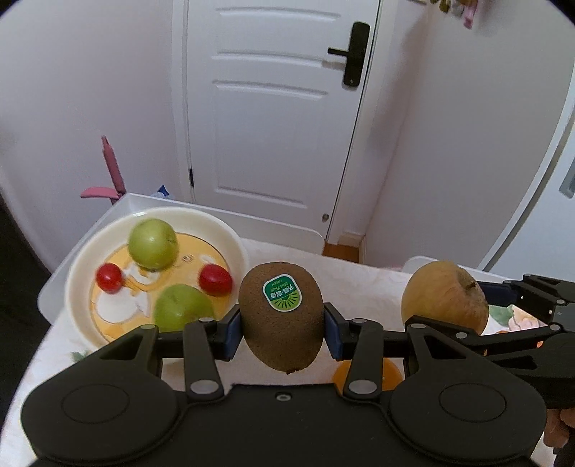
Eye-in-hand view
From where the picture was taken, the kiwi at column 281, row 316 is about 0.12 meters away.
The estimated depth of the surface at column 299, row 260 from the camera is 0.32 meters.
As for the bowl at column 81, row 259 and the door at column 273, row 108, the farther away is the door.
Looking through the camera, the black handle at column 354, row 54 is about 0.78 meters away.
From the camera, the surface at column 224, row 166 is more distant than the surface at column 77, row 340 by 1.06 meters.
